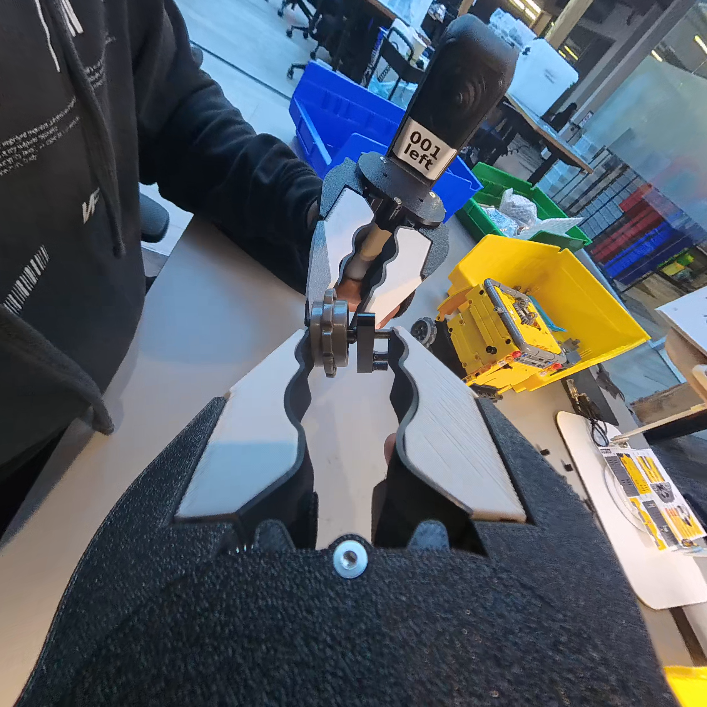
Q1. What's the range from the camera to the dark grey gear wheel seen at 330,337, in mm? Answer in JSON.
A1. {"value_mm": 127}

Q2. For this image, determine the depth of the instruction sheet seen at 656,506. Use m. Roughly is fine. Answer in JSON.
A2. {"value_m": 0.41}

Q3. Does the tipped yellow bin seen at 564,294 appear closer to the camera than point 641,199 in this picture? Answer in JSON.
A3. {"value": true}

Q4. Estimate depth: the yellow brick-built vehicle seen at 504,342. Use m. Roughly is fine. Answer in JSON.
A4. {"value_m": 0.30}

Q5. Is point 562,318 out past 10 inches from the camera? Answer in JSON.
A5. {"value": true}

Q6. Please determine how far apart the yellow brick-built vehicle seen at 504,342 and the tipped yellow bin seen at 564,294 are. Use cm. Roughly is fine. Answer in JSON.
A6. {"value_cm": 41}

